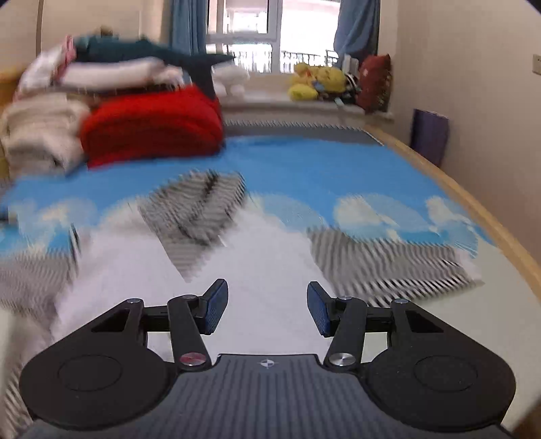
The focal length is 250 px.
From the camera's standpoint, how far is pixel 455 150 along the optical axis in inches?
39.74

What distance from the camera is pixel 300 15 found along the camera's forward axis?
1.482 meters

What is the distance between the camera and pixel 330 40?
161.7 cm

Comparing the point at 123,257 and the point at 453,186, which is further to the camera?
the point at 453,186

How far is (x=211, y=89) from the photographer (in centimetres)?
91.6

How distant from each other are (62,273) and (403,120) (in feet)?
5.350

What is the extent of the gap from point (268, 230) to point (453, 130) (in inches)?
46.54

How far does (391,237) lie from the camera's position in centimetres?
54.3

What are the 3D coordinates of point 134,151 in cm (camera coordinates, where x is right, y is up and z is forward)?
(-50.8, 28.7, 82.4)

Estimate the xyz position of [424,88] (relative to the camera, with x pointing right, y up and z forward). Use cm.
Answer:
(92.0, 82.7, 112.6)

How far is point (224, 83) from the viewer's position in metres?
1.192

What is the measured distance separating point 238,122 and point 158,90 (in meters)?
0.536

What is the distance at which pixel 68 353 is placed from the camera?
46 millimetres

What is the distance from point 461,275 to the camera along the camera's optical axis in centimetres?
43.5

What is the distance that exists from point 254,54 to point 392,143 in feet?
4.533

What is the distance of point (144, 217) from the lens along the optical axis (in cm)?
55.8

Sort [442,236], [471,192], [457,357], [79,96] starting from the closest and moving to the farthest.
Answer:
1. [457,357]
2. [442,236]
3. [79,96]
4. [471,192]

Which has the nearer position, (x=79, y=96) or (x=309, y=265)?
(x=309, y=265)

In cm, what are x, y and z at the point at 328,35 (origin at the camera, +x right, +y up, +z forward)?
(47.9, 158.0, 159.7)

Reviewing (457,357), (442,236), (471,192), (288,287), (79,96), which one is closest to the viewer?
(457,357)

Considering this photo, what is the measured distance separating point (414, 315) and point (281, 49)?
2.181m

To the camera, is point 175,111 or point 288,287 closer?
point 288,287

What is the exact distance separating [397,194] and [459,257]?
297 mm
